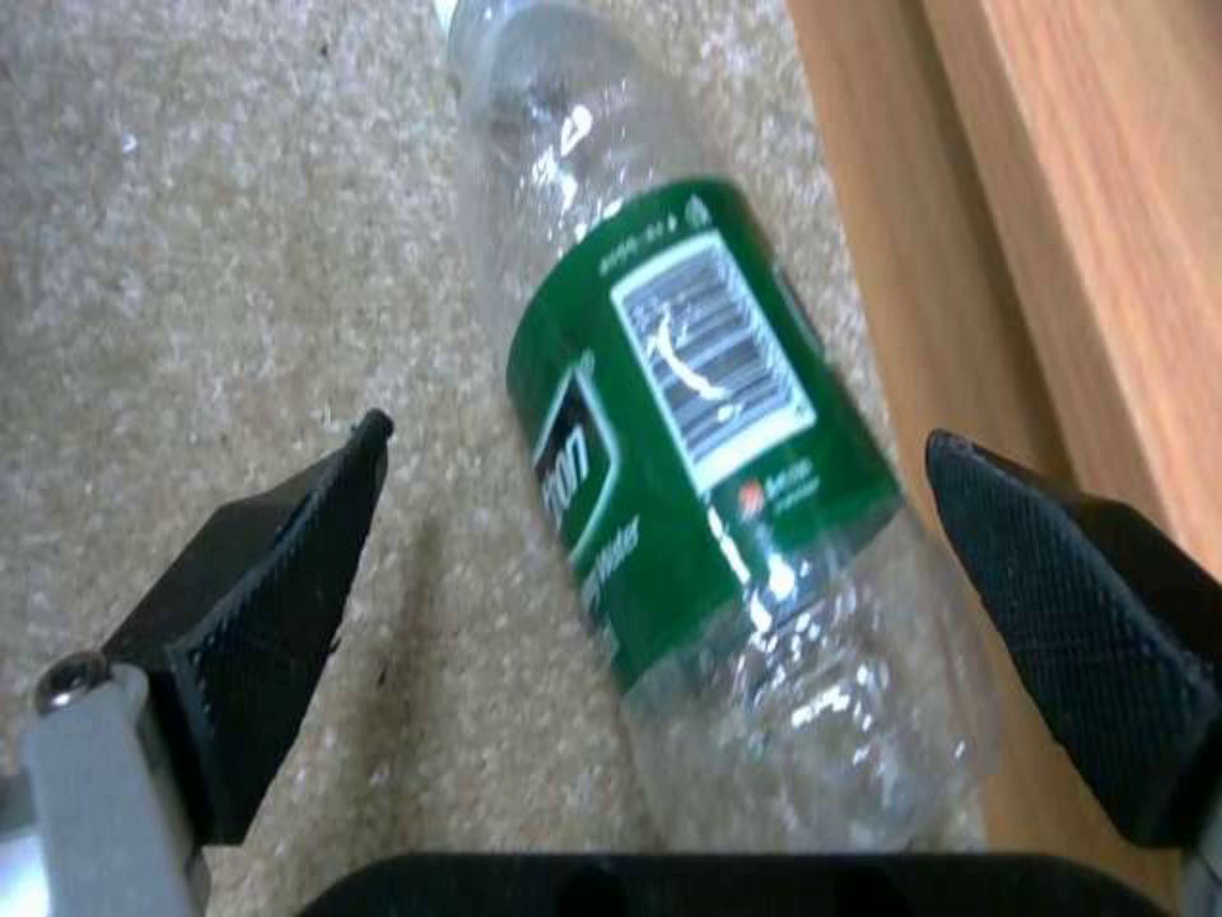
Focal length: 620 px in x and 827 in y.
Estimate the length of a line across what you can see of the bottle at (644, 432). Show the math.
Real size ~ 5.3 cm
Edges: (536, 471), (827, 367)
Size in pixels = sqrt((827 - 536)**2 + (471 - 367)**2) = 309 px
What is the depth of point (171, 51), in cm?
16.3
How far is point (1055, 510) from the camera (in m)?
0.088
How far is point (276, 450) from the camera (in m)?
0.140
